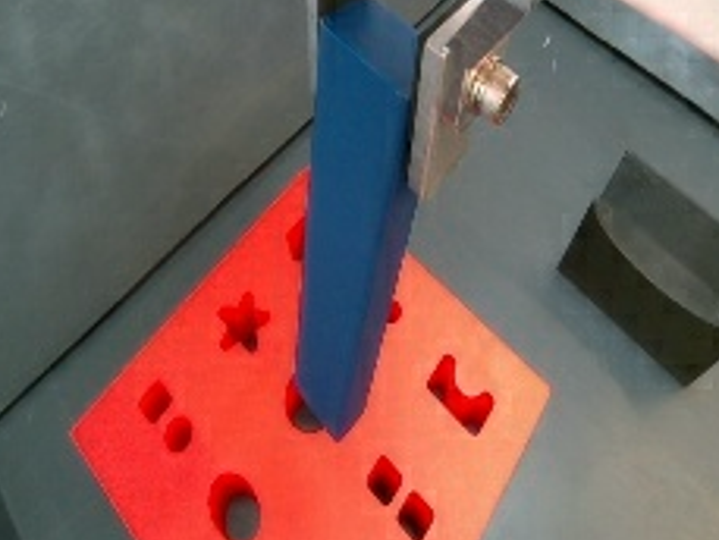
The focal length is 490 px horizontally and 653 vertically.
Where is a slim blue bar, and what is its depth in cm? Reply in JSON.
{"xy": [362, 202], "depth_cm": 15.3}
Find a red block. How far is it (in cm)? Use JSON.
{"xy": [208, 425], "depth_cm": 32.0}
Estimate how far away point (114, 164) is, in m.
0.394
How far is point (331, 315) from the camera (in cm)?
19.3
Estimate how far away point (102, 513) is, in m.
0.342
